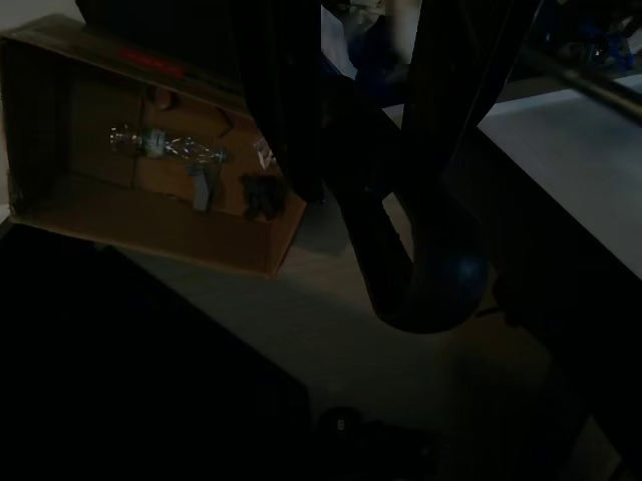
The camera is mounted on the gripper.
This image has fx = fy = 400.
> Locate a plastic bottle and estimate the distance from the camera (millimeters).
(165, 148), 684 mm
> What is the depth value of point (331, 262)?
The range from the camera to point (331, 262) is 895 mm.
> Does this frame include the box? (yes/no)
Yes.
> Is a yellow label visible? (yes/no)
No.
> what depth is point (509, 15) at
The camera sees point (509, 15) at a depth of 61 mm.
